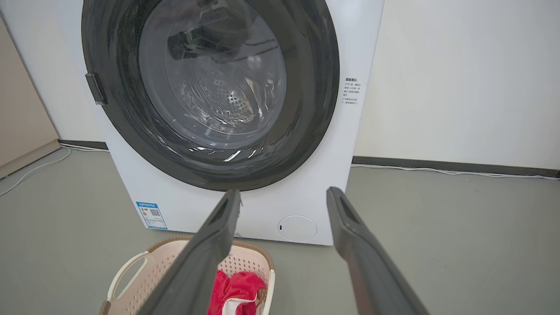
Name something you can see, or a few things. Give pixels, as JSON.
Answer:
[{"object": "basket", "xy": [136, 276]}]

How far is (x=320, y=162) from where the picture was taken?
1.579ft

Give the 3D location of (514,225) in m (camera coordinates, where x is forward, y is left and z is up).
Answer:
(0.661, -0.761, -0.220)

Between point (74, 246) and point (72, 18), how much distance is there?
0.683 m

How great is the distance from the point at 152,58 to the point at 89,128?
3.920 feet

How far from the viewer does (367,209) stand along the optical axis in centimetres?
76.2

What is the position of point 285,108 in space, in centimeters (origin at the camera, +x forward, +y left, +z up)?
(42.3, -1.3, 9.6)

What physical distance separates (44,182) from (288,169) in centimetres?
125.0

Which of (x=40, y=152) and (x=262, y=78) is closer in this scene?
(x=262, y=78)

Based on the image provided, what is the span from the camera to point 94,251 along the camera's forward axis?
25.95 inches

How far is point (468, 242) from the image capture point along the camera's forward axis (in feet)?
2.082

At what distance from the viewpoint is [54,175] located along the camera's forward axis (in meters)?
1.032

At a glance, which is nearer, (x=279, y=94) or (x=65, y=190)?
(x=279, y=94)

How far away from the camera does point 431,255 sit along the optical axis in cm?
60.5

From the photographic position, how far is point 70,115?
1.205 meters

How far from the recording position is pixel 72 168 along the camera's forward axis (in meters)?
1.085

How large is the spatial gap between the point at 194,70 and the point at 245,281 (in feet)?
1.502

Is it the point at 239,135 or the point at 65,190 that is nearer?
the point at 239,135
